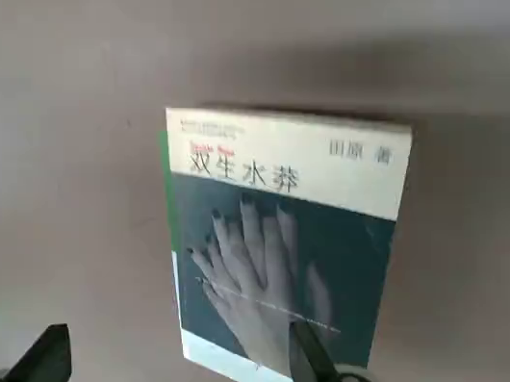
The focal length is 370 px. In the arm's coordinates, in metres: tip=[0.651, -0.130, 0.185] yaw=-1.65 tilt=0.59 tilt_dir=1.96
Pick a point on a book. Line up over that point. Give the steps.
Book: pixel (288, 249)
Spot straight below the gripper: (285, 217)
Gap right in the picture ≈ 0.003 m
Gap up in the picture ≈ -0.026 m
Picture right, in the arm's axes = (cos(yaw), sin(yaw)) = (cos(-1.65), sin(-1.65)) = (-0.079, -0.997)
Picture up, in the arm's axes = (-sin(yaw), cos(yaw)) = (0.997, -0.079)
Move = gap right × picture right + gap up × picture up = 0.003 × (-0.079, -0.997) + (-0.026) × (0.997, -0.079) = (-0.026, -0.001) m
Target = tip + move = (0.651, -0.130) + (-0.026, -0.001) = (0.625, -0.131) m
Length of the move = √((-0.026)² + (-0.001)²) = 0.026 m
Lined up to begin with (within 0.02 m)? 0.026 ≥ 0.02, so no
